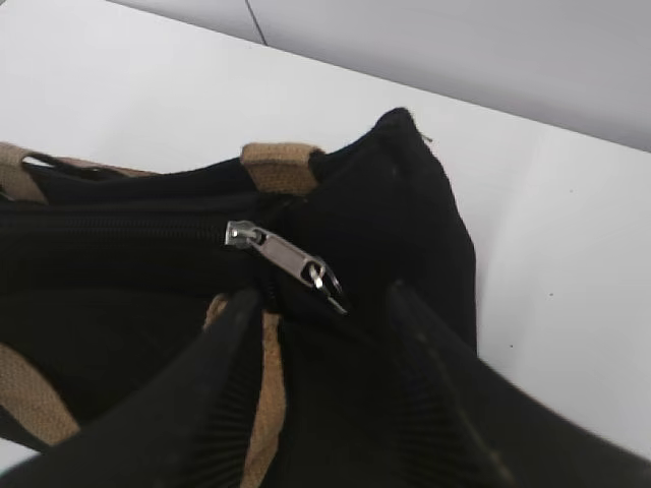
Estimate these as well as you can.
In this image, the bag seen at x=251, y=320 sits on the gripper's left.
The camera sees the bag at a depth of 10.3 centimeters.
